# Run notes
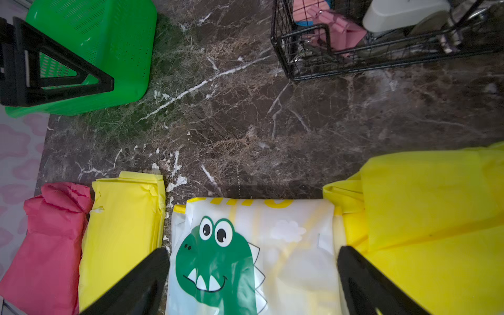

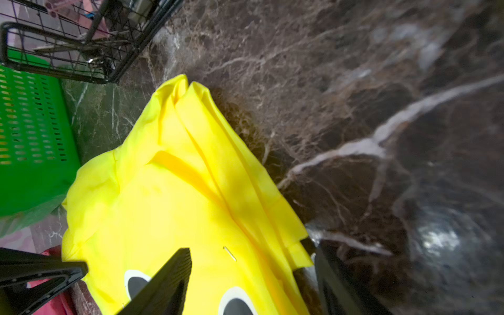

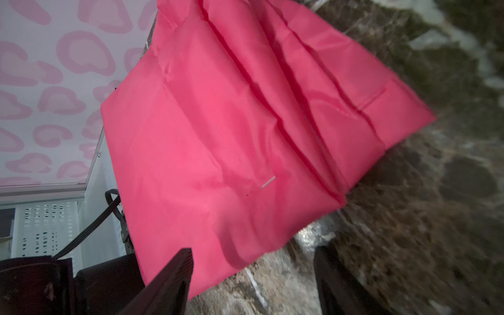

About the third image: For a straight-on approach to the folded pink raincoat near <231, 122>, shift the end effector 1.2 cm to the left and 5.8 cm up.
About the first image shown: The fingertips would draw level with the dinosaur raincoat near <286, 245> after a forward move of 5.1 cm.
